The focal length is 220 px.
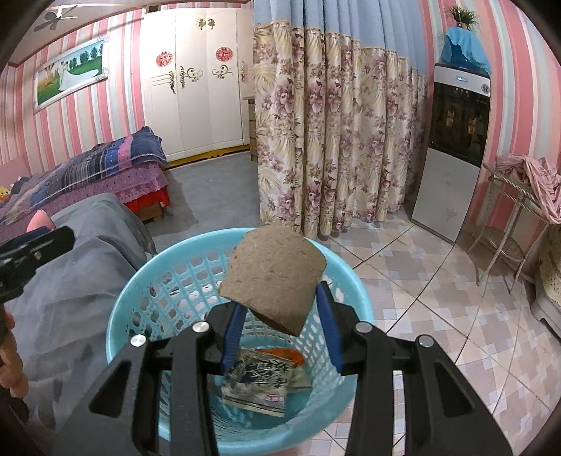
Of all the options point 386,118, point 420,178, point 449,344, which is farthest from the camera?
point 420,178

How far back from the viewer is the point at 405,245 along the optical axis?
1036mm

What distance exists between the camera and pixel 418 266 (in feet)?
2.94

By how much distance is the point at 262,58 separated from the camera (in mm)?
557

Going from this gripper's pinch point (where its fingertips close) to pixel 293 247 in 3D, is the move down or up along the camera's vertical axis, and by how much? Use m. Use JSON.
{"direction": "up", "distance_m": 0.026}

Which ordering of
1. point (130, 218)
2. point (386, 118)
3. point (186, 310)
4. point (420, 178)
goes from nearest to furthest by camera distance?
1. point (186, 310)
2. point (130, 218)
3. point (386, 118)
4. point (420, 178)

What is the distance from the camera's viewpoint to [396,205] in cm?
110.9

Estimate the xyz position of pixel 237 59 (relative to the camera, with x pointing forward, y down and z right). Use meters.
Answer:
(2.094, -2.192, -0.553)

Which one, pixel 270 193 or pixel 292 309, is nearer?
pixel 292 309

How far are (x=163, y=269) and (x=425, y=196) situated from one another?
133.9 centimetres

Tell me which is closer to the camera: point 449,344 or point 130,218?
point 130,218

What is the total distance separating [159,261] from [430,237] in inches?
53.34

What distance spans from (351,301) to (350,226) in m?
1.06

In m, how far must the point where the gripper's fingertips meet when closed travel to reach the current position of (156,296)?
0.19

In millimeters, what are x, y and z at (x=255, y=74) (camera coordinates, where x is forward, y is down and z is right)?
(601, -538, -89)

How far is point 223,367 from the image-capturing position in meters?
0.06

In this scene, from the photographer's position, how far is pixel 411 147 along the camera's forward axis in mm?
1145

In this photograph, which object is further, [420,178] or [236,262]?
[420,178]

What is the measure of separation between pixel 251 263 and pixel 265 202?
754 mm

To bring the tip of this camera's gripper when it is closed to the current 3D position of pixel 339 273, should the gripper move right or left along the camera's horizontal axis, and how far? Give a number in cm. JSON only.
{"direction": "right", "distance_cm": 5.8}

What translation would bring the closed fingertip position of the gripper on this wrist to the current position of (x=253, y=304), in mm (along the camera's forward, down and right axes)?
(-31, -1, -14)

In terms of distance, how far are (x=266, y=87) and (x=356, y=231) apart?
2.837ft

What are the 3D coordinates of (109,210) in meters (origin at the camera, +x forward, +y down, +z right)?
(0.371, -0.043, -0.383)

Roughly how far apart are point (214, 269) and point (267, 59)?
680 mm

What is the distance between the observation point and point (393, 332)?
0.63 m

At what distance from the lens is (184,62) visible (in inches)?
70.19

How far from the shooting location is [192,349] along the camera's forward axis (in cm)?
6.2
